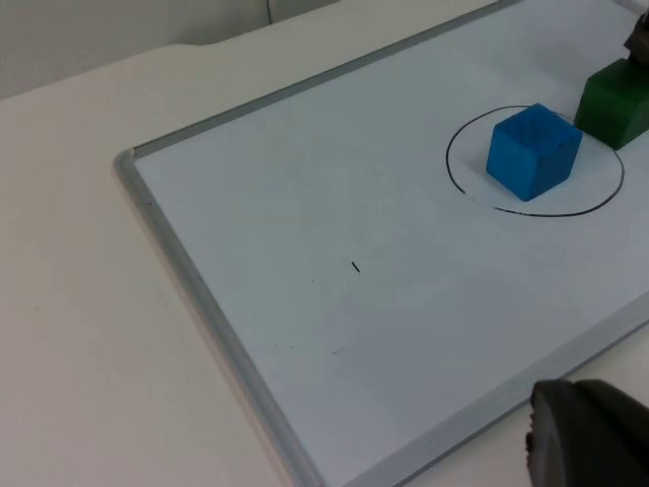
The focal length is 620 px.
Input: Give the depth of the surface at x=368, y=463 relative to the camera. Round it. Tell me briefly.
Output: Looks like 39 cm.
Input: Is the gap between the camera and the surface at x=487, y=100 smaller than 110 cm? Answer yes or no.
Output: yes
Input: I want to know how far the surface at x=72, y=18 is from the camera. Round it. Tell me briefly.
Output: About 66 cm from the camera.
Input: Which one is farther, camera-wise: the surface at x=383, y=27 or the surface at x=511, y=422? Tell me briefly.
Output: The farther one is the surface at x=383, y=27.
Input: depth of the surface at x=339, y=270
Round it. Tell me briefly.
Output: Looks like 49 cm.
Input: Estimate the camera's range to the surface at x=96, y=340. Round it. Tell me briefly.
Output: The surface at x=96, y=340 sits about 46 cm away.
